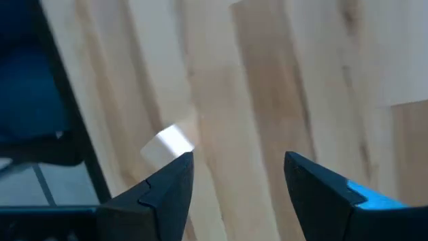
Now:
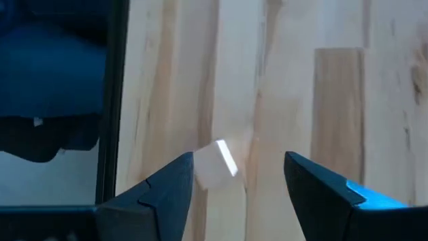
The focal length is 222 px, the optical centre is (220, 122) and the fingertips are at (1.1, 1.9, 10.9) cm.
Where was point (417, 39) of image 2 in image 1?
out of view
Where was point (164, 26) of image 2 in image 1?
[86, 33]
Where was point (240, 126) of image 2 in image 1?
[184, 108]
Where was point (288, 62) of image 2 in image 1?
[207, 29]
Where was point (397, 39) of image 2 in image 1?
out of view
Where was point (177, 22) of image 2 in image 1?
[96, 27]
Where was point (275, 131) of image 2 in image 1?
[216, 104]
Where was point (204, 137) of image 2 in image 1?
[156, 125]
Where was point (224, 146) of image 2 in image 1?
[176, 130]
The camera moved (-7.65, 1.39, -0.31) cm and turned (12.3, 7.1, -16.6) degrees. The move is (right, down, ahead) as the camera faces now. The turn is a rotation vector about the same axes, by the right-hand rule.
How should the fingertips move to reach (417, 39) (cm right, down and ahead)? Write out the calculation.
Match in image 1: out of view, so can't triangulate
Depth ~ 17.7 cm
Right of the camera ~ 15.9 cm
Down from the camera ~ -6.7 cm
Offset = (right, down, depth) - fingertips = (15.9, -6.7, 17.7) - (1.1, 1.9, 10.9) = (14.8, -8.6, 6.8) cm
Between the fingers? no
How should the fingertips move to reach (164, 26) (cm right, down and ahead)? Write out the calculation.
Match in image 1: (86, 33)
Lens distortion: small
Corrected for the turn = (86, 33) rotated by (-12.3, -7.1, 16.6) degrees = (84, 42)
Shift in x = 84 - 164 = -80 px
Pixels from centre = 84 - 220 = -136 px
Depth = (focal length * move right - pixels from centre * move ahead) / shift = (222 * (-7.65) - (-136) * (-0.31)) / (-80) = (-1698.3 - 42.16) / (-80) = -1740.46 / (-80) = 21.8 cm
Right of the camera ~ -5.6 cm
Down from the camera ~ -9.6 cm
Offset = (right, down, depth) - fingertips = (-5.6, -9.6, 21.8) - (1.1, 1.9, 10.9) = (-6.7, -11.5, 10.9) cm
Between the fingers? no
